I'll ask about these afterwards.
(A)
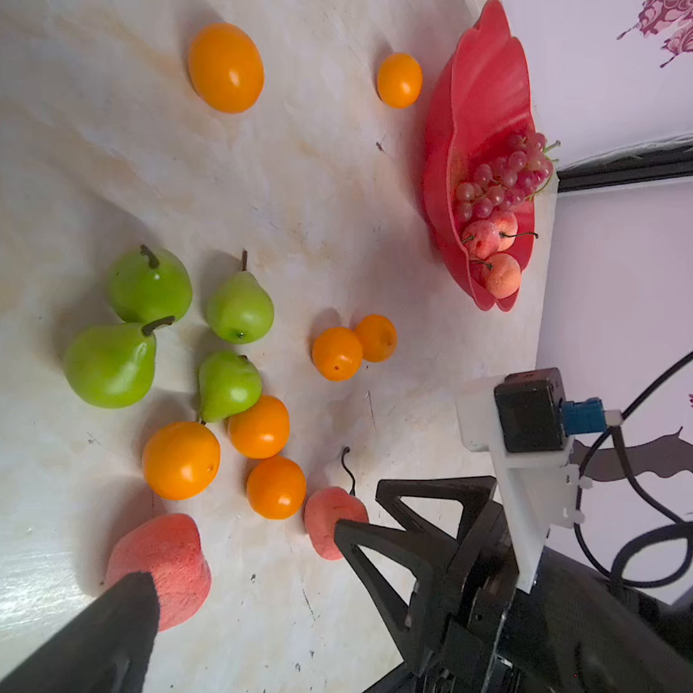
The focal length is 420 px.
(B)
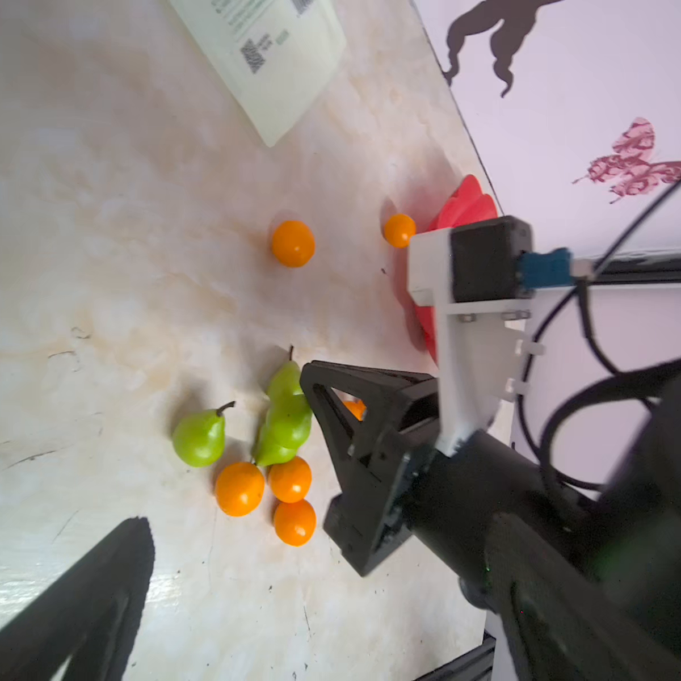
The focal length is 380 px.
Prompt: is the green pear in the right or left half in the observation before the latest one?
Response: Left

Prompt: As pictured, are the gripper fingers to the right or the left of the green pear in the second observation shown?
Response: Right

